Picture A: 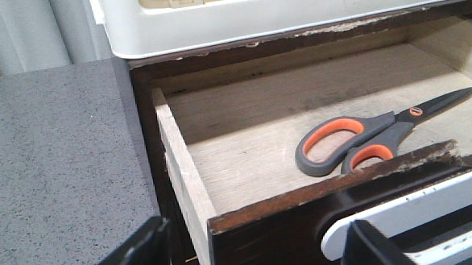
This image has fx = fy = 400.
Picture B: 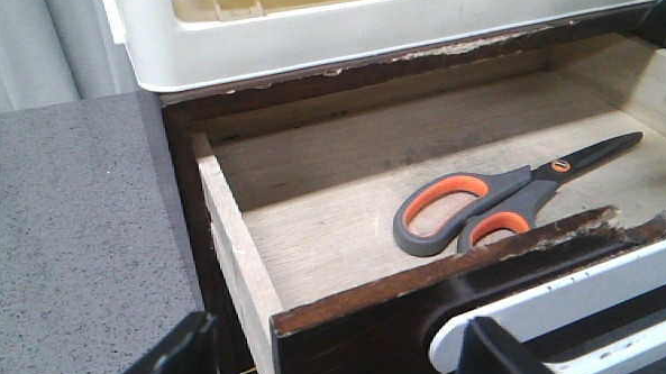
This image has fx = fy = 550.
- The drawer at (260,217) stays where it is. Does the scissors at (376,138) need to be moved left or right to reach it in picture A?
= left
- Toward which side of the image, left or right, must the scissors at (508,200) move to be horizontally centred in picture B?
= left
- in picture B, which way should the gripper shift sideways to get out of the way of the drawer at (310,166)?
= right
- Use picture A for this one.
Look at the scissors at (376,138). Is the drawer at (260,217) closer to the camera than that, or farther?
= closer
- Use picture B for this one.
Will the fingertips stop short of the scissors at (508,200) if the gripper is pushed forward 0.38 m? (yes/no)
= no
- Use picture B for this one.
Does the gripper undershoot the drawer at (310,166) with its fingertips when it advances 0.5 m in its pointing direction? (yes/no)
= no
